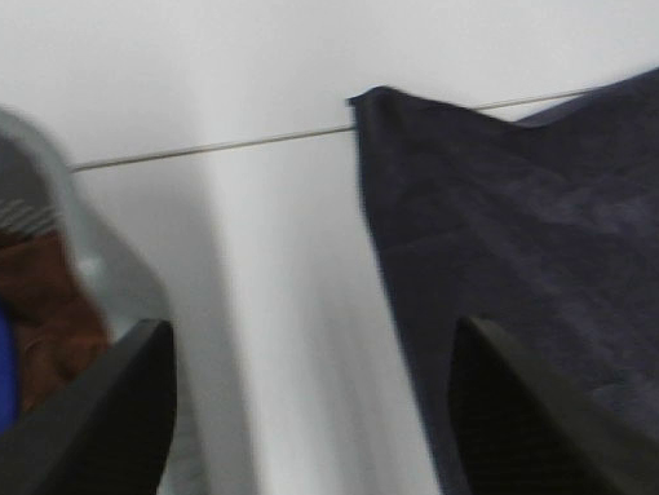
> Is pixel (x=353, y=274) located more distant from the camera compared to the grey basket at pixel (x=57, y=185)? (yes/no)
Yes.
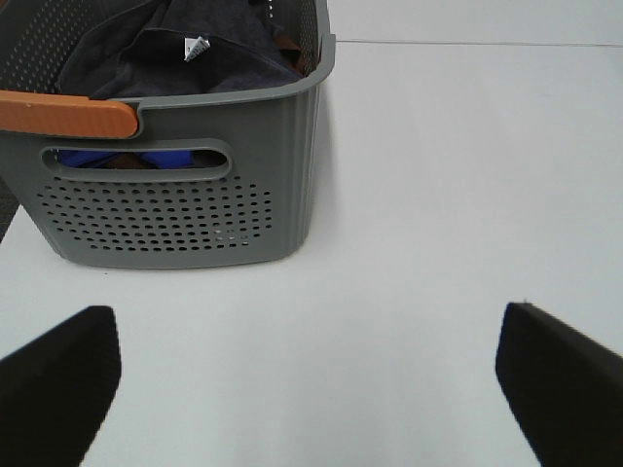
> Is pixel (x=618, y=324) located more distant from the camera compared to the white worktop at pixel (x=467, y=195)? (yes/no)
No.
